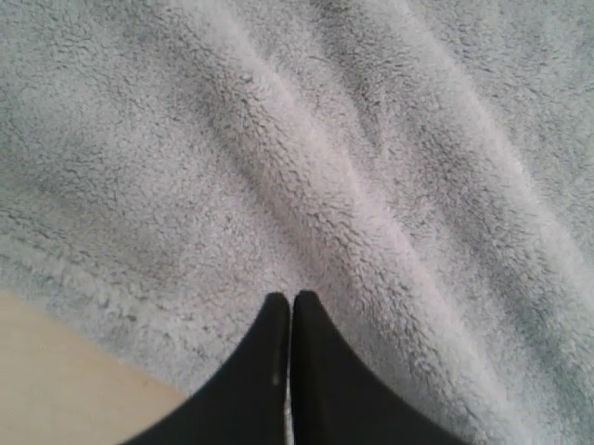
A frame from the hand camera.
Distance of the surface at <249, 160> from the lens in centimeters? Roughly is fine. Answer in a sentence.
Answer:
Its depth is about 15 cm.
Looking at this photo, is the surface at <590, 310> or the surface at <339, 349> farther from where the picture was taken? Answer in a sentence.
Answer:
I think the surface at <590, 310>.
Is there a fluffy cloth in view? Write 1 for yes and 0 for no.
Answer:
1
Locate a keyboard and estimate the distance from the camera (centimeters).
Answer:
I can't tell, because I don't see any keyboard.
